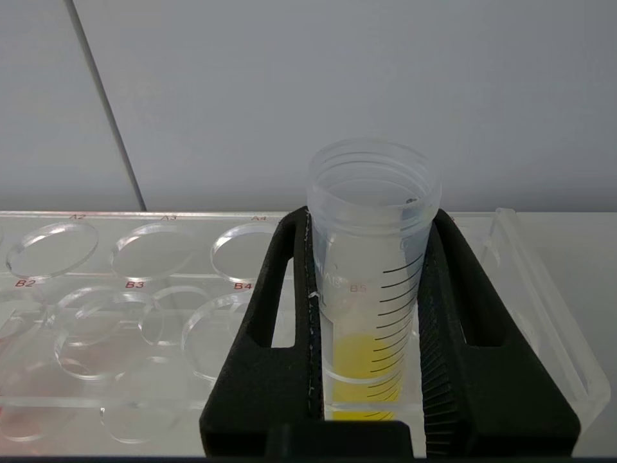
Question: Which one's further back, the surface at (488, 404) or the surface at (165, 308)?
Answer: The surface at (165, 308).

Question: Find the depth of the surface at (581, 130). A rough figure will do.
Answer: 0.26 meters.

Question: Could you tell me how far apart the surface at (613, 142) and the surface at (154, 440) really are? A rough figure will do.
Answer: 0.31 meters.

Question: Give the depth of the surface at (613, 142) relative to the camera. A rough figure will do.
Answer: 0.26 meters.

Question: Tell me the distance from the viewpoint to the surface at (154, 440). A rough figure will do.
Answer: 0.16 meters.

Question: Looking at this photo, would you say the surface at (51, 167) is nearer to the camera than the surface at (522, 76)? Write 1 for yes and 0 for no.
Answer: 0

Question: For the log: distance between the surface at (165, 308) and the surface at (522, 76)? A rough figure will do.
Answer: 0.24 meters.

